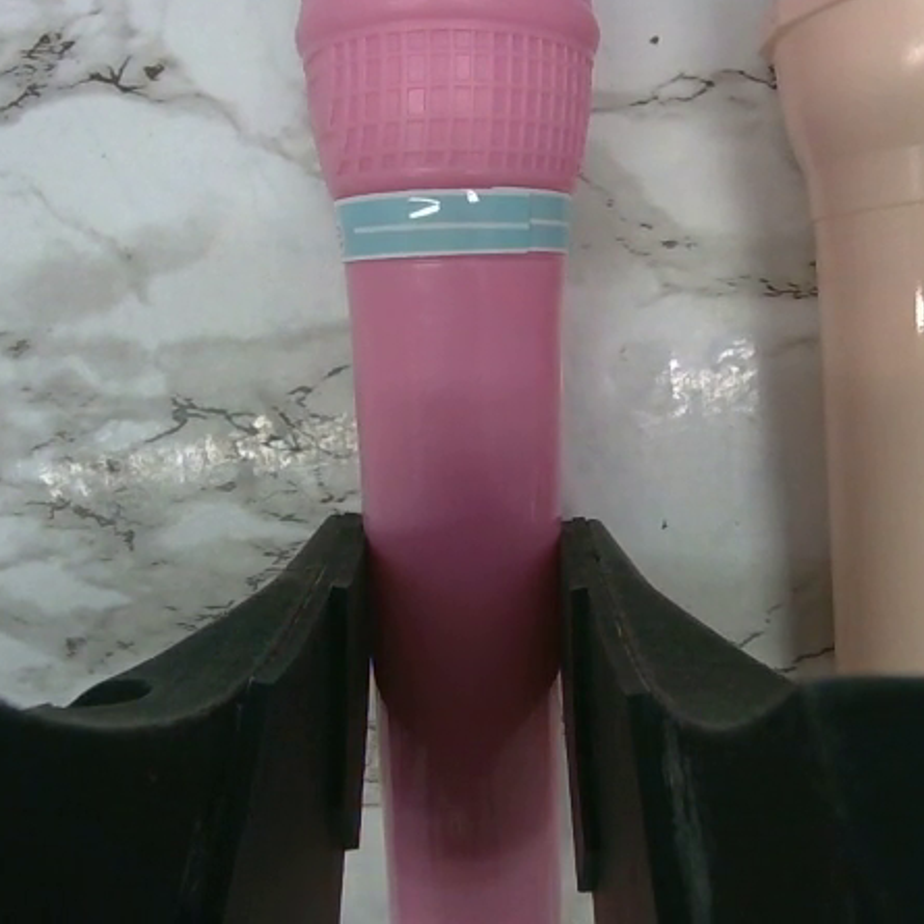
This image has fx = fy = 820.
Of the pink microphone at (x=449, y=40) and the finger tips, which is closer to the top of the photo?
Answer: the pink microphone at (x=449, y=40)
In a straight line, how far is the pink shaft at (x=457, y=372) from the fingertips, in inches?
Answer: 1.7 in
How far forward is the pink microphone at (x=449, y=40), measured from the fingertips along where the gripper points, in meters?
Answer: 0.023 m
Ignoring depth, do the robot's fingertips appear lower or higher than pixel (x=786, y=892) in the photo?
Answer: higher
